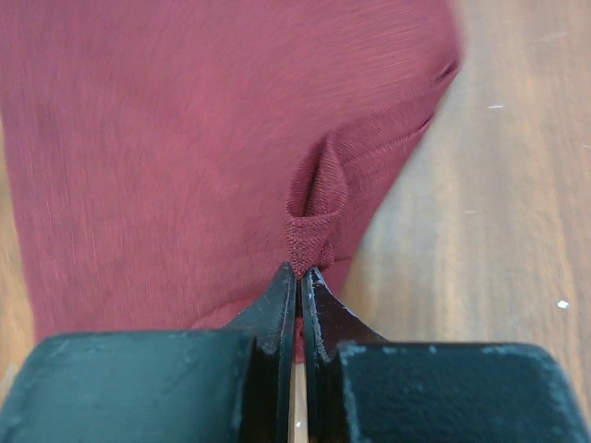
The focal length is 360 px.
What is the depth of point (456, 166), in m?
0.195
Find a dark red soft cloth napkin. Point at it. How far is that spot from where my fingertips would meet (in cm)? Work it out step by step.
Where the fingertips would meet: pixel (299, 271), depth: about 14.9 cm
Dark red soft cloth napkin: pixel (198, 143), depth: about 20.3 cm
Forward = object depth - fingertip depth = 20.3 - 14.9 = 5.4 cm
Right of the fingertips: about -5.7 cm
Down from the fingertips: about -6.5 cm
Total distance = sqrt(forward^2 + right^2 + down^2) = sqrt(5.4^2 + (-5.7)^2 + (-6.5)^2) = 10.2 cm
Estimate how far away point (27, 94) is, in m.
0.215
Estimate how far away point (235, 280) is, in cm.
20.0
